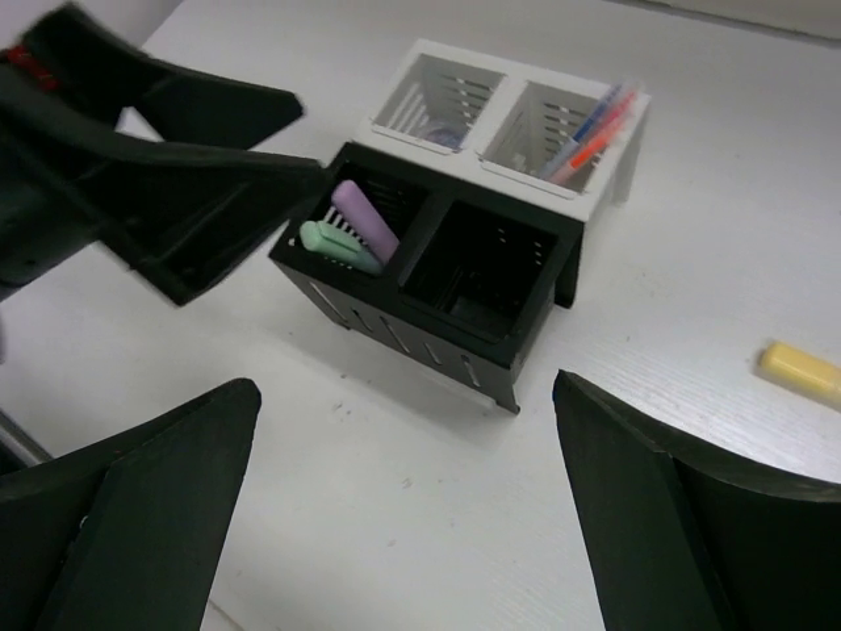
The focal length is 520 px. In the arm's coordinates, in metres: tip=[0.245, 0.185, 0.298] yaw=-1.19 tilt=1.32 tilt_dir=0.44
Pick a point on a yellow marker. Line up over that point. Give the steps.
Yellow marker: at (802, 371)
Spot straight below the gripper: (495, 494)
Error right in the image ≈ 0.225 m
Error up in the image ≈ 0.073 m
Image right, in the arm's axes = (cos(yaw), sin(yaw)) = (cos(-1.19), sin(-1.19)) = (0.372, -0.928)
Image up, in the arm's axes = (-sin(yaw), cos(yaw)) = (0.928, 0.372)
Move = error right · image right + error up · image up = 0.225 · (0.372, -0.928) + 0.073 · (0.928, 0.372) = (0.151, -0.182) m
Target = tip + move = (0.245, 0.185) + (0.151, -0.182) = (0.396, 0.003) m
Length of the move = √(0.151² + (-0.182)²) = 0.236 m
Lined up already (within 0.02 m)? 0.236 ≥ 0.02, so no
